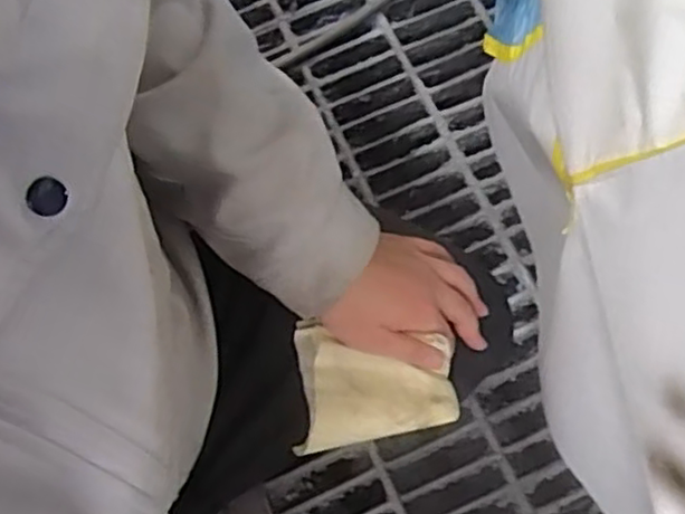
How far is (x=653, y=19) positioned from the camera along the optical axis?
14.47 inches

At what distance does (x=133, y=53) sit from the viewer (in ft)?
0.923

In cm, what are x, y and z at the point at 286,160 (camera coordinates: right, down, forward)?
(-3.8, -6.5, 51.2)

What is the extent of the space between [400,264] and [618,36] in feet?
0.844

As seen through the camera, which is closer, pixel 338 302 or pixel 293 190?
pixel 293 190

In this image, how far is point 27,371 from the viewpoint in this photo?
27.3cm

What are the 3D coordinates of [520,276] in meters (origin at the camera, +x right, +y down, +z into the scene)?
(0.215, 0.024, 0.924)

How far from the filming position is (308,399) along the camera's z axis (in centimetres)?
57.4

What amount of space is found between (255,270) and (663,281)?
0.283 m

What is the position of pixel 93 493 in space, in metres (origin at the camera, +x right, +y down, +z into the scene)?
(-0.101, 0.096, 0.310)

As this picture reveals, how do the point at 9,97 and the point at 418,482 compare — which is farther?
the point at 418,482

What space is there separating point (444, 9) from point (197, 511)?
29.51 inches

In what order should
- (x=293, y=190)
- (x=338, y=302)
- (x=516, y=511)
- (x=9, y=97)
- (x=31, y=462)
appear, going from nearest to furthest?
(x=9, y=97), (x=31, y=462), (x=293, y=190), (x=338, y=302), (x=516, y=511)

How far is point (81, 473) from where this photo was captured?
0.989ft

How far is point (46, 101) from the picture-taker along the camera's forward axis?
259 millimetres

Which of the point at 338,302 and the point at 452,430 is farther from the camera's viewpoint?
the point at 452,430

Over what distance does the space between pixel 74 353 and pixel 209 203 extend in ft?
0.785

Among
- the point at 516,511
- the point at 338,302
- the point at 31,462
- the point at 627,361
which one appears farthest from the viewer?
the point at 516,511

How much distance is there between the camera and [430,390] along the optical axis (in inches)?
24.28

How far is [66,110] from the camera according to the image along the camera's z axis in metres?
0.265

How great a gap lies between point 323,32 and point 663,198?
68.8cm

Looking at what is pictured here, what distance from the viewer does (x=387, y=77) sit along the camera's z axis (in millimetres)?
1002

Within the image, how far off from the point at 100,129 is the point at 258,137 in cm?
22.3
